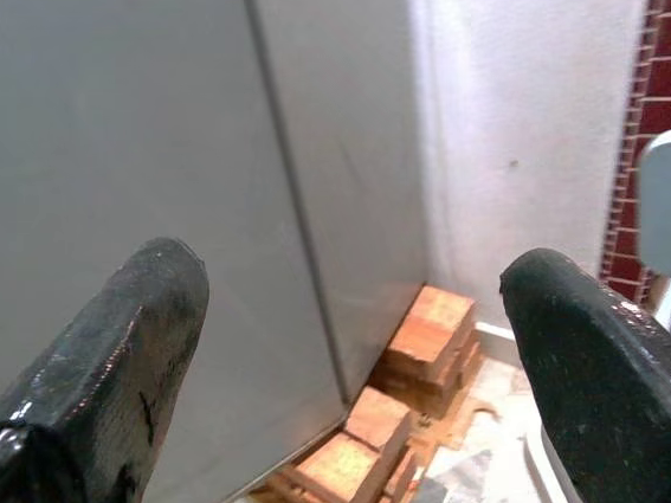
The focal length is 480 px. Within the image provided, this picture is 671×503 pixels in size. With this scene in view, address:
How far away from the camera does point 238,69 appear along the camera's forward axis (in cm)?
46.3

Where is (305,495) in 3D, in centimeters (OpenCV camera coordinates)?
(-5.2, 42.0, 80.4)

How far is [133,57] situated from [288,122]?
0.621 feet

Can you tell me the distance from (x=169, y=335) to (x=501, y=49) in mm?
799

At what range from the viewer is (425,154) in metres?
0.912

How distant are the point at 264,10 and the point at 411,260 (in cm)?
57.8

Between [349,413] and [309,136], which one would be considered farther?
[349,413]

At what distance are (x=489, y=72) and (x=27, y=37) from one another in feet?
2.181

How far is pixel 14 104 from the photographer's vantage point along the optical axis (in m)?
0.319

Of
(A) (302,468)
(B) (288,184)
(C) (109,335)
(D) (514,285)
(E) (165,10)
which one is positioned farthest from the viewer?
(A) (302,468)

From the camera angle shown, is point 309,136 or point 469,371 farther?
point 469,371

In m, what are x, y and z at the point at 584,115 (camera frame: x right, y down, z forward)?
(0.376, -0.206, 0.727)

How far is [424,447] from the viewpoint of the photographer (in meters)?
0.937

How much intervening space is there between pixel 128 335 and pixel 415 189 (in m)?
0.872

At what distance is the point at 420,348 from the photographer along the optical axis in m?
0.905

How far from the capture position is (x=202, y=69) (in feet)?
1.420

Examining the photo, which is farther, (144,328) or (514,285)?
(514,285)

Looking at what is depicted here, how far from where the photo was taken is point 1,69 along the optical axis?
1.012 feet

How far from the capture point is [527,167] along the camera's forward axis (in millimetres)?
823

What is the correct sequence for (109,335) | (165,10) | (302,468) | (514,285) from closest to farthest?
1. (109,335)
2. (514,285)
3. (165,10)
4. (302,468)

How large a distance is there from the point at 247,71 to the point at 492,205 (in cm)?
57.6

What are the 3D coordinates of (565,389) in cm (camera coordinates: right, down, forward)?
(3.8, 2.3, 8.0)

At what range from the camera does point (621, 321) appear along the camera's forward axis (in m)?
0.070
